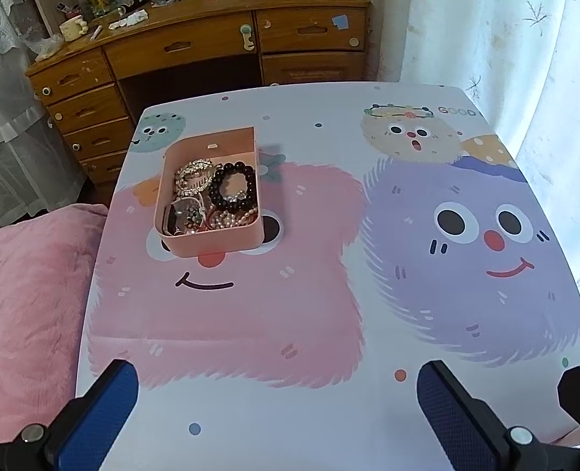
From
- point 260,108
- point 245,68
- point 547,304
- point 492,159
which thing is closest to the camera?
point 547,304

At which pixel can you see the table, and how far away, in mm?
[275, 443], 271 mm

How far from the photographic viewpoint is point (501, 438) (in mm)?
60

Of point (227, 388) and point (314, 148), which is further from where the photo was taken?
point (314, 148)

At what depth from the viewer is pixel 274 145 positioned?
0.501 m

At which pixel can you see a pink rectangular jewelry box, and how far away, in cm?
(211, 240), 37.2 cm

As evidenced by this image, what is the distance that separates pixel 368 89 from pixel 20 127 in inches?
48.83

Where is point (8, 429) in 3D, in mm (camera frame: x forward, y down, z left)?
(360, 338, 514)

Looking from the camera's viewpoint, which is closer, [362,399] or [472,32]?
[362,399]

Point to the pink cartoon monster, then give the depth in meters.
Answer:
(221,313), 0.350 meters

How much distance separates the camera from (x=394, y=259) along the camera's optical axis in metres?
0.378

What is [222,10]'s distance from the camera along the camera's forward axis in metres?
0.805

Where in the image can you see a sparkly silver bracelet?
(192, 171)

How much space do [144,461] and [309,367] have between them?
7.94 inches

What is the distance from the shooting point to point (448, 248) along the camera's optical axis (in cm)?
38.3

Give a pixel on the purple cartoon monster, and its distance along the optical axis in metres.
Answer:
[470,255], 0.375 metres

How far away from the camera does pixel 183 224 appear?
16.21 inches

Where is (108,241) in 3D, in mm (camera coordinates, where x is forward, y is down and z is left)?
(417, 4, 254)

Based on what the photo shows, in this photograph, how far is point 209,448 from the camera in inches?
10.56

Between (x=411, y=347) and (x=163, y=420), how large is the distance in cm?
27.1

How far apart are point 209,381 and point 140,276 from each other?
0.163m

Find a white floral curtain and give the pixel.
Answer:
(572, 65)

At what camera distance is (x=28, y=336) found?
1.568ft
